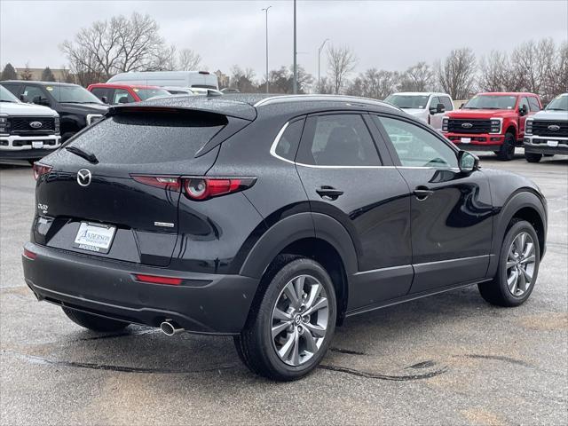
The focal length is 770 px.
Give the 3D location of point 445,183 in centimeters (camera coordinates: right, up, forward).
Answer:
(114, 21, 539)

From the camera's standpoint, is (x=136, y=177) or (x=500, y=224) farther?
(x=500, y=224)

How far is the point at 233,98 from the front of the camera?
4.82m

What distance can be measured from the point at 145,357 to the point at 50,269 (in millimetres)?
857

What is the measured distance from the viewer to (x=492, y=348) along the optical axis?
5000 millimetres

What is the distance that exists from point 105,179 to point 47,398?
121cm

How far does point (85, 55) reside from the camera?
250ft

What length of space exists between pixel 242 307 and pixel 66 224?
119cm

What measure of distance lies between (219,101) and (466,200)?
6.62 ft

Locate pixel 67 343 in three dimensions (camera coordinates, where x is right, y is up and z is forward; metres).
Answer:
(-1.41, -0.86, 5.02)

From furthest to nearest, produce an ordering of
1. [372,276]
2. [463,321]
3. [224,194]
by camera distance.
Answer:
[463,321] > [372,276] > [224,194]

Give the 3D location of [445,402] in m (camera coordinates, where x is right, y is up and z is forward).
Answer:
(0.85, -1.00, 4.04)

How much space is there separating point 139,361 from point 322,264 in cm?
127

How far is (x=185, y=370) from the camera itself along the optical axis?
452 cm

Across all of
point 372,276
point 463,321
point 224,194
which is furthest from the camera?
point 463,321

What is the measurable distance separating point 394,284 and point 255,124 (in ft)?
4.65

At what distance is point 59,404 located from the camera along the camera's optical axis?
4.00m

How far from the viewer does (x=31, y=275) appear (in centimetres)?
452

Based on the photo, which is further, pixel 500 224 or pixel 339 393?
pixel 500 224

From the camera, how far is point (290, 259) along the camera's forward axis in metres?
4.29

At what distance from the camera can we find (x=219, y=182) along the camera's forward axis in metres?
3.97

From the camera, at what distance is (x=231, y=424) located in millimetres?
3746
